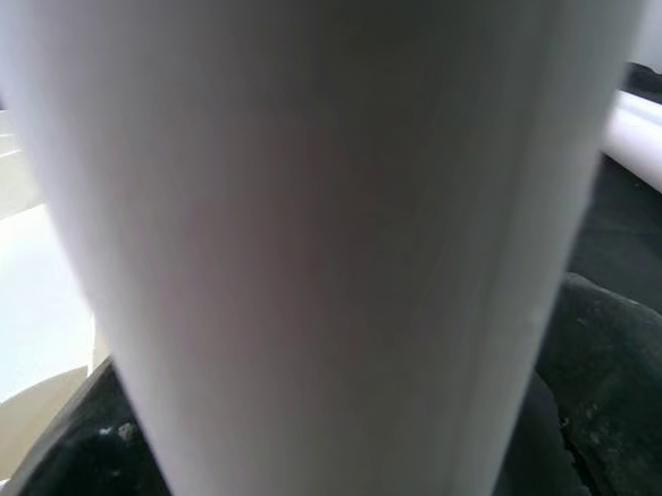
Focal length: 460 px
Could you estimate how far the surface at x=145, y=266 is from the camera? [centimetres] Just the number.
5.3
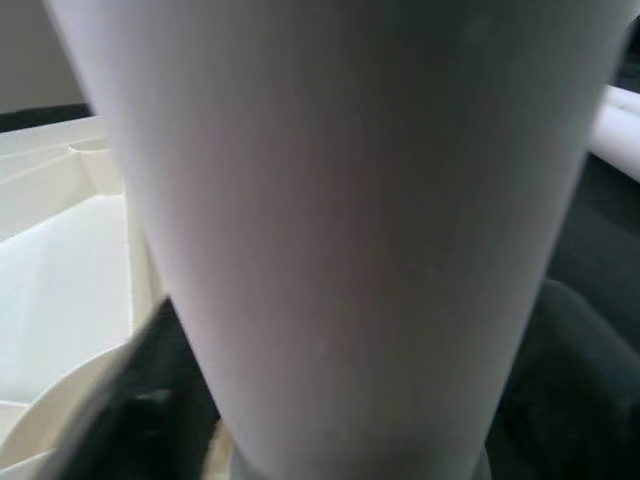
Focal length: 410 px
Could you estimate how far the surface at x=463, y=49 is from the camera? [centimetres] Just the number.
3.9
